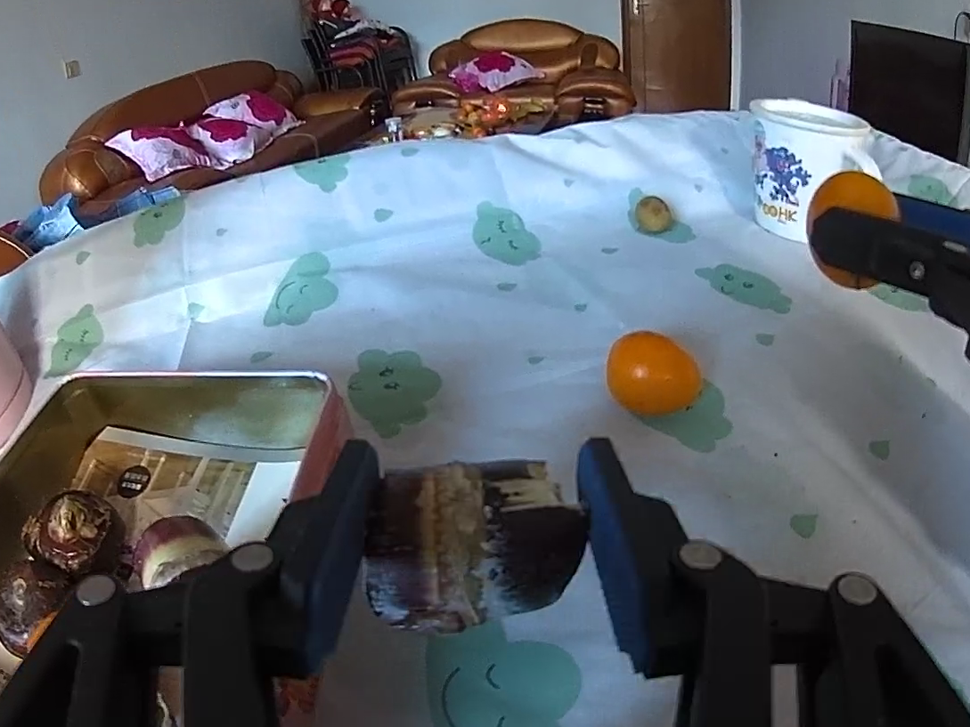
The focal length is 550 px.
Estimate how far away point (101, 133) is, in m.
2.043
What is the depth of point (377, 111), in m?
3.411
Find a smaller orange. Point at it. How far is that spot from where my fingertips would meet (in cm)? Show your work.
Where the fingertips would meet: at (476, 456), depth ≈ 13.1 cm
Smaller orange: at (653, 379), depth ≈ 21.4 cm
Forward = object depth - fingertip depth = 21.4 - 13.1 = 8.3 cm
Right of the fingertips ≈ 7.2 cm
Down from the fingertips ≈ -0.8 cm
Total distance = sqrt(forward^2 + right^2 + down^2) = sqrt(8.3^2 + 7.2^2 + (-0.8)^2) = 11.0 cm
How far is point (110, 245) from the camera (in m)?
0.338
